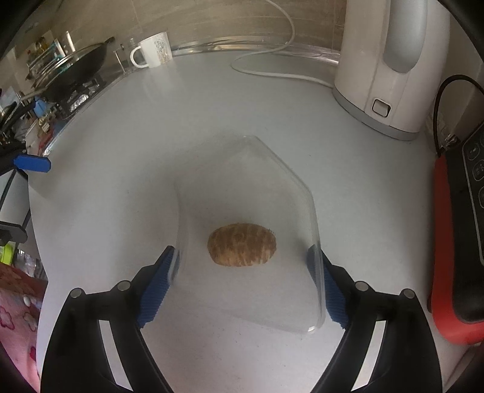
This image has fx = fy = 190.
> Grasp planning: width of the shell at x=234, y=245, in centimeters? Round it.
about 3 centimeters
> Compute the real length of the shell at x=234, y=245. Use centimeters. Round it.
about 4 centimeters
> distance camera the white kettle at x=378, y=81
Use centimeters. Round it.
about 12 centimeters
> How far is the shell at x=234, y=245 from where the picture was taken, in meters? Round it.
about 0.11 meters
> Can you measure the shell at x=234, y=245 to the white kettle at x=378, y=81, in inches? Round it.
about 8 inches
